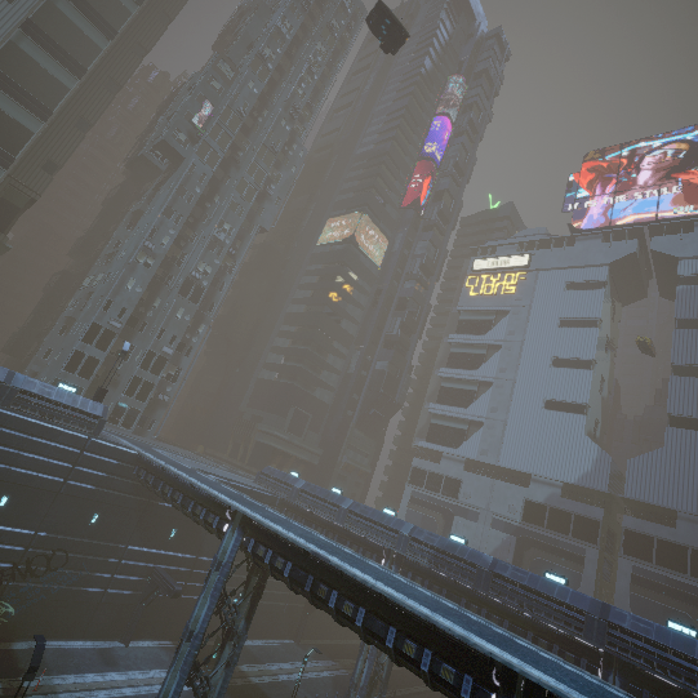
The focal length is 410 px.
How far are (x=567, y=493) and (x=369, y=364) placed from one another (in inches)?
1255

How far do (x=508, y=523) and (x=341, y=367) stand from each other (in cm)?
3144

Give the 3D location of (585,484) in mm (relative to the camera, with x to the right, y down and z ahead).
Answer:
(26531, 15131, 48249)

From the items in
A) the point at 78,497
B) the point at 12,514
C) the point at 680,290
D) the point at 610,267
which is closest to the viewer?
the point at 12,514

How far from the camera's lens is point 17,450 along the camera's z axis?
24.3 m

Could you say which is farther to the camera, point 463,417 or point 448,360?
point 448,360

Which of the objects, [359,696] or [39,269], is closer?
[359,696]

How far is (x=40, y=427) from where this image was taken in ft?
82.1

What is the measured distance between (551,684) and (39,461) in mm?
27924

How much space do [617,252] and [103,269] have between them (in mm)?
66053

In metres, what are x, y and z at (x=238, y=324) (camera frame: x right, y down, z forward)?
(-17.82, -4.03, 65.42)

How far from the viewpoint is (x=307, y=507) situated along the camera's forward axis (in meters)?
37.5

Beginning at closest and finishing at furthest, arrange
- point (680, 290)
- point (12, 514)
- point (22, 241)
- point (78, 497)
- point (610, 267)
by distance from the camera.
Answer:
point (12, 514) < point (78, 497) < point (680, 290) < point (610, 267) < point (22, 241)

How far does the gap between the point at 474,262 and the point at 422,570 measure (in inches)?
2134

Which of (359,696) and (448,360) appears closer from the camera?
(359,696)

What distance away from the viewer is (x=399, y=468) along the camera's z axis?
79260 millimetres

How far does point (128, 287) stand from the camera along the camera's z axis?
135 ft

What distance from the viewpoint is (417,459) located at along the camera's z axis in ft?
202

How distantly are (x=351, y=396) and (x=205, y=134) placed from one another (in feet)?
135

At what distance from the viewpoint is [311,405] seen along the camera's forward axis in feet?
205

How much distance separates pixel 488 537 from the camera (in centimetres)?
5163

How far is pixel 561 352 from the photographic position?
56.2 m

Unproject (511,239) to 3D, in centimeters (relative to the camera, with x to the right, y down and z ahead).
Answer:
(2883, -1965, 7341)
